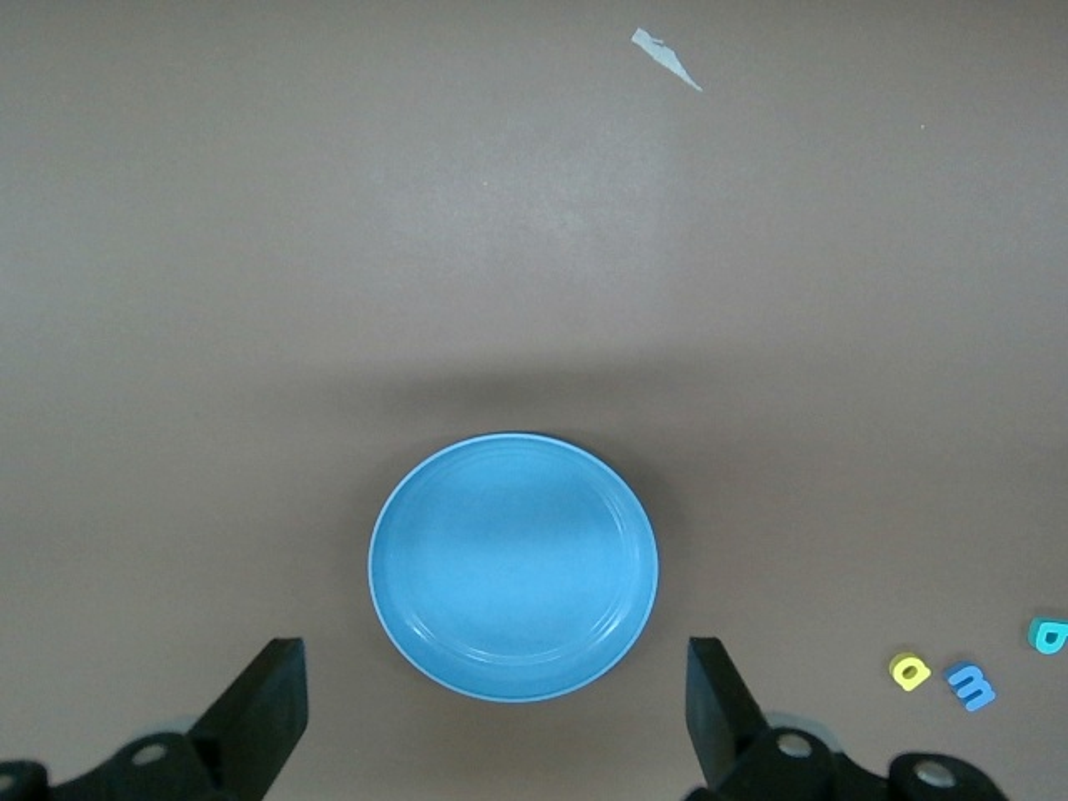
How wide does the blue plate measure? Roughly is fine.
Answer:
196 millimetres
